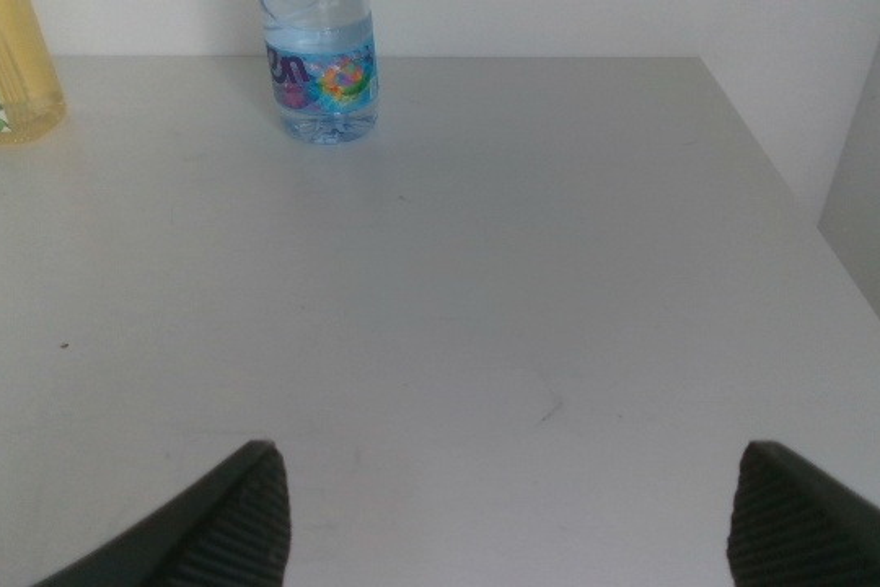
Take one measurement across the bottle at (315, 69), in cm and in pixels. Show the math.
True span ~ 6.5 cm
Edge pixels: (272, 74), (375, 63)
Span in pixels = sqrt((375 - 272)**2 + (74 - 63)**2) = 104 px
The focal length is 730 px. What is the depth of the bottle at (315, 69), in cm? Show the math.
Depth = focal length * true span / span in pixels = 730 * 6.5 / 104 = 45.6 cm
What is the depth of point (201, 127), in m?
0.50
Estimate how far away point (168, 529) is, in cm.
8.7
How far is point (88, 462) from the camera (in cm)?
27.3
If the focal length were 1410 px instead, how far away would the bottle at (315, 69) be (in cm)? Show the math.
Depth = focal length * true span / span in pixels = 1410 * 6.5 / 104 = 88.1 cm
